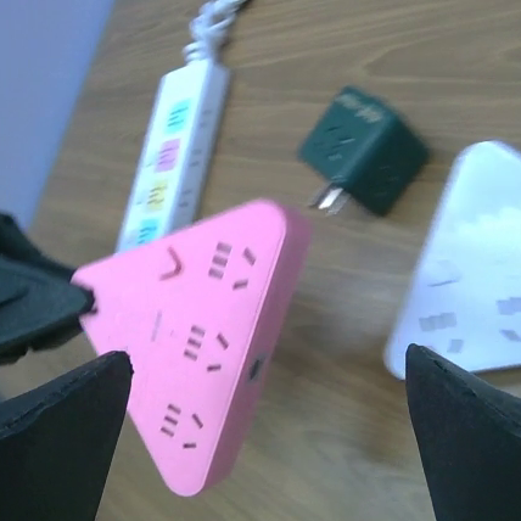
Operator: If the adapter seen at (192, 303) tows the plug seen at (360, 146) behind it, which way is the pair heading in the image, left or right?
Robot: left
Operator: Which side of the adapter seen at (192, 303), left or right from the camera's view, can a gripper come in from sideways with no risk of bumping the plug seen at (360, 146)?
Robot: left
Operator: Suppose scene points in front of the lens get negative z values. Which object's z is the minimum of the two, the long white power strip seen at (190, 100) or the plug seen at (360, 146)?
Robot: the long white power strip
